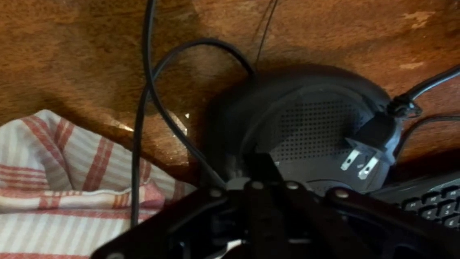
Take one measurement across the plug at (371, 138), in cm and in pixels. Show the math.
Actual span ≈ 4.1 cm
Opposite edges: (364, 179), (377, 112)
Apparent span = √((377 − 364)² + (179 − 112)²) = 68 px
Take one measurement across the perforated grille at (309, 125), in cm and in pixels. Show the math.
Actual span ≈ 3.5 cm
Opposite edges: (307, 102), (312, 158)
Apparent span = √((312 − 307)² + (158 − 102)²) = 56 px
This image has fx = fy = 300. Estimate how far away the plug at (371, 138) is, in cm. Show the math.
Distance from the camera = focal length × actual span / apparent span = 300 × 4.1 / 68 = 18.1 cm
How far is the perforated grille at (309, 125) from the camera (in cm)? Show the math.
Distance from the camera = focal length × actual span / apparent span = 300 × 3.5 / 56 = 18.8 cm
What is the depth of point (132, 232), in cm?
9.6
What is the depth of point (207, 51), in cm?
19.9
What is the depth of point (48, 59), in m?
0.184
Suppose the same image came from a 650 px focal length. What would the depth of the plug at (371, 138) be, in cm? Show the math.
Distance from the camera = focal length × actual span / apparent span = 650 × 4.1 / 68 = 39.2 cm
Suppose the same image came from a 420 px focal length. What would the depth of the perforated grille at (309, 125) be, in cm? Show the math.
Distance from the camera = focal length × actual span / apparent span = 420 × 3.5 / 56 = 26.2 cm
